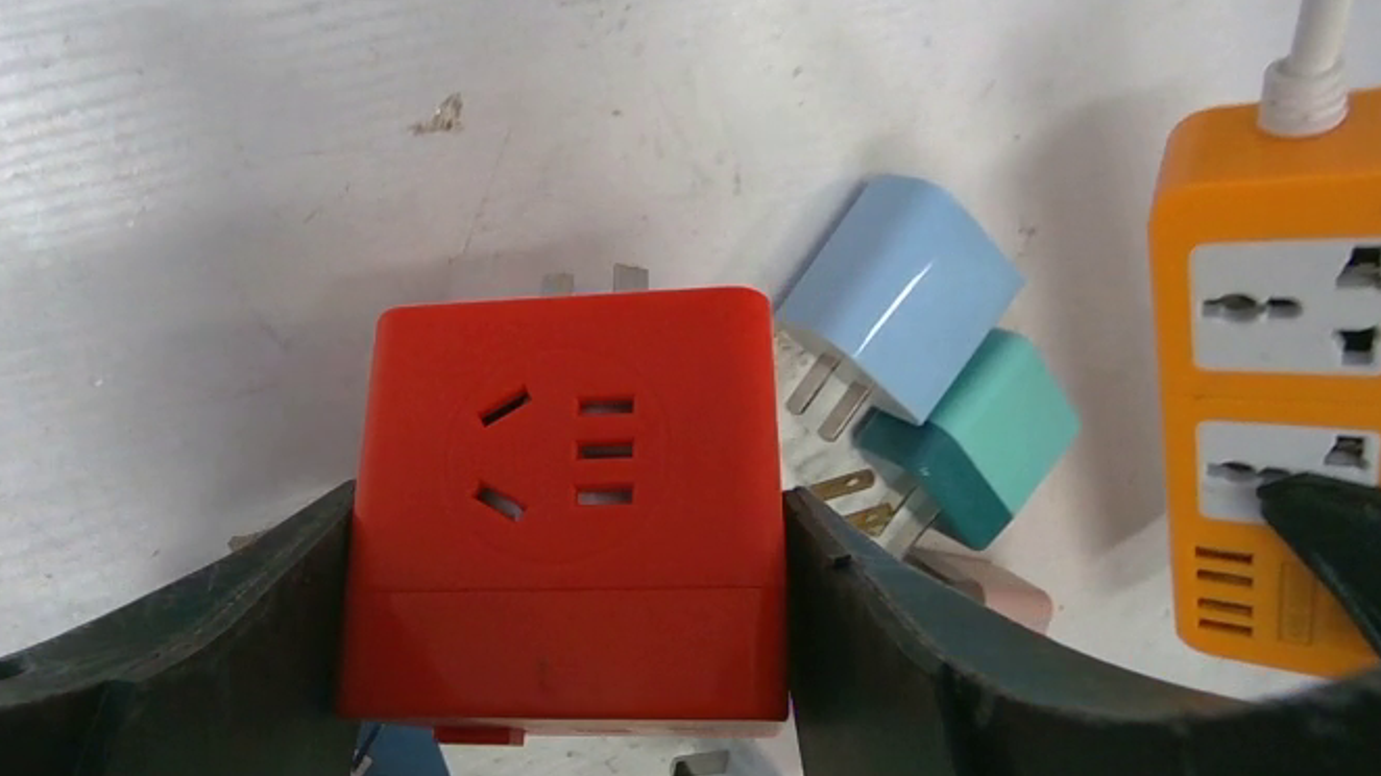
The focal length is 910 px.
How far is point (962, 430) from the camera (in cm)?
21.6
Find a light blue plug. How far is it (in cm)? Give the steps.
Location: (900, 295)
Edge pixels: (813, 261), (961, 369)
Span in the image = sqrt((961 - 813)^2 + (369 - 261)^2) = 183 px
Real span ≈ 4.3 cm
Depth = focal length * real span / span in the image = 910 * 4.3 / 183 = 21.4 cm
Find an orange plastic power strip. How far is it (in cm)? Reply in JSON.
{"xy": [1306, 226], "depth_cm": 16.9}
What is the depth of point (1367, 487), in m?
0.20
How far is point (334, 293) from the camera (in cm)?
17.7
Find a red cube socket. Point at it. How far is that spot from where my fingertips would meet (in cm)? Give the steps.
Where the fingertips would meet: pixel (579, 502), depth ≈ 14.9 cm
Red cube socket: pixel (568, 580), depth ≈ 11.4 cm
Ahead = object depth - fingertip depth = 11.4 - 14.9 = -3.5 cm
Right of the fingertips ≈ 0.0 cm
Down from the fingertips ≈ 0.6 cm
Total distance = sqrt(ahead^2 + right^2 + down^2) = sqrt((-3.5)^2 + 0.0^2 + 0.6^2) = 3.6 cm
